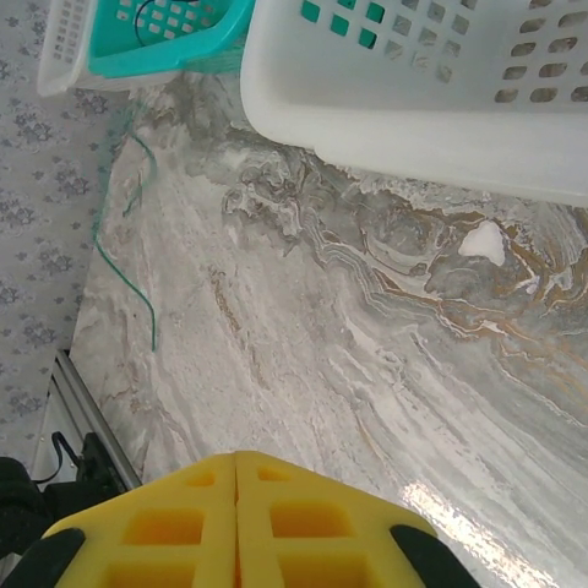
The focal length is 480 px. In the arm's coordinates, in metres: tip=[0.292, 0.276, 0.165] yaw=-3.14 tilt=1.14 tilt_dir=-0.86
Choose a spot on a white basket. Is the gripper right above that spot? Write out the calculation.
White basket: pixel (484, 94)
Going straight down, the gripper lands at: (565, 457)
Gap right in the image ≈ 0.005 m, after correcting for the viewing angle (in raw pixels, the point is left of the landing spot)
Gap up in the image ≈ 0.153 m
Image right, in the arm's axes = (cos(yaw), sin(yaw)) = (cos(-3.14), sin(-3.14)) = (-1.000, -0.002)
Image up, in the arm's axes = (-sin(yaw), cos(yaw)) = (0.002, -1.000)
Move = gap right · image right + gap up · image up = 0.005 · (-1.000, -0.002) + 0.153 · (0.002, -1.000) = (-0.005, -0.153) m
New position = tip + move = (0.292, 0.276) + (-0.005, -0.153) = (0.287, 0.123) m
Length of the move = √((-0.005)² + (-0.153)²) = 0.153 m
Lined up (within 0.02 m)? 0.153 ≥ 0.02, so no
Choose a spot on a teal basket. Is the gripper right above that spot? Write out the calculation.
Teal basket: pixel (194, 48)
Going straight down, the gripper lands at: (565, 457)
Gap right in the image ≈ -0.079 m
Gap up in the image ≈ 0.193 m
Image right, in the arm's axes = (cos(yaw), sin(yaw)) = (cos(-3.14), sin(-3.14)) = (-1.000, -0.002)
Image up, in the arm's axes = (-sin(yaw), cos(yaw)) = (0.002, -1.000)
Move = gap right · image right + gap up · image up = -0.079 · (-1.000, -0.002) + 0.193 · (0.002, -1.000) = (0.079, -0.193) m
New position = tip + move = (0.292, 0.276) + (0.079, -0.193) = (0.371, 0.083) m
Length of the move = √(0.079² + (-0.193)²) = 0.209 m
Lined up (within 0.02 m)? 0.209 ≥ 0.02, so no
